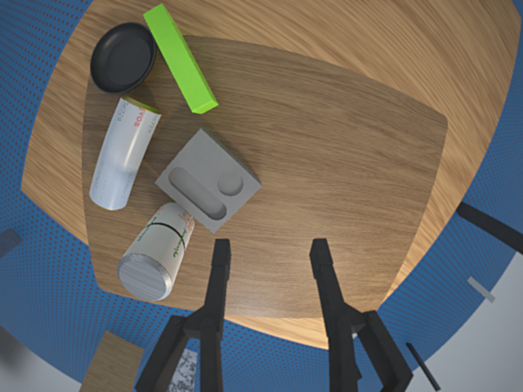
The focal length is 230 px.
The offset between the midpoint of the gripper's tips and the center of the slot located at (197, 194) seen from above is 6.8 cm.
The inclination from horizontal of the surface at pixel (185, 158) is 0°.
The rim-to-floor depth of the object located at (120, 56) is 2.0 cm.
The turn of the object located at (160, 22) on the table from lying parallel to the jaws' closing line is 63°.
